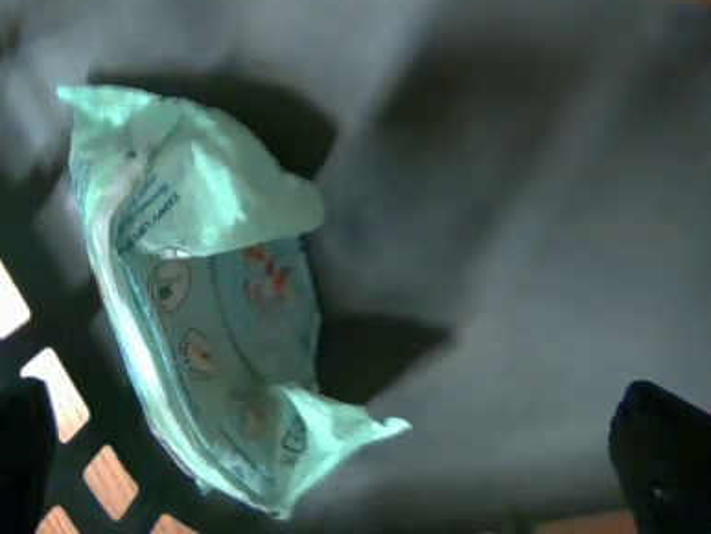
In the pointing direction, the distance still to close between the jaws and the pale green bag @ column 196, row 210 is 1.6 inches.
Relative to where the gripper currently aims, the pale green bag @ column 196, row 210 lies 1.1 inches left and 0.6 inches up.
